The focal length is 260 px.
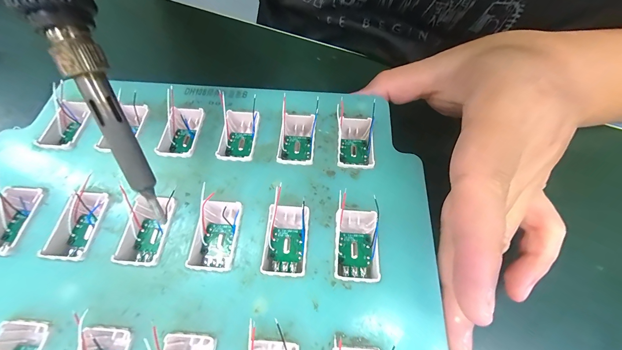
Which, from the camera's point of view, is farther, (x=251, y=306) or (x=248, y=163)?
(x=248, y=163)

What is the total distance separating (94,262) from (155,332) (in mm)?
42

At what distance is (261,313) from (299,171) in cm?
6.7

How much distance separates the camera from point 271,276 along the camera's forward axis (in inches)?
4.47

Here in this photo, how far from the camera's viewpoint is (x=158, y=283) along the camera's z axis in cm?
11.1

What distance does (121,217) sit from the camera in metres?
0.12

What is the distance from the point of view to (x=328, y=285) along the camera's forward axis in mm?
112

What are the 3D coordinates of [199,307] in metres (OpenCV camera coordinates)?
(-0.045, 0.054, 0.108)

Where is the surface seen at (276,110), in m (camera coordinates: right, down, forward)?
(-0.020, -0.037, 0.155)

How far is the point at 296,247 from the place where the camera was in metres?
0.13

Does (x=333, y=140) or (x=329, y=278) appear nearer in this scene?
(x=329, y=278)

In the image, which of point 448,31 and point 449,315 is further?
point 448,31

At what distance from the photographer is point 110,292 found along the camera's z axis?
11.1 cm

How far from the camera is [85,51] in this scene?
80mm

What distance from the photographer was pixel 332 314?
0.11 meters

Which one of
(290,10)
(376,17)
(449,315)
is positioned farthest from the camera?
(290,10)

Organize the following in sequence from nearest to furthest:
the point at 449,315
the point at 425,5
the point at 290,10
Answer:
the point at 449,315
the point at 425,5
the point at 290,10

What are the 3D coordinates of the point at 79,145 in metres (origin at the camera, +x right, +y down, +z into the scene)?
(-0.124, -0.016, 0.142)

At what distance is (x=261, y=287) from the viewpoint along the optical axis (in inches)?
4.38

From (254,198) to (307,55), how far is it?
0.463ft

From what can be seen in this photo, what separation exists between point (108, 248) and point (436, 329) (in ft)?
0.47

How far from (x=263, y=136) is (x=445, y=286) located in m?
0.11
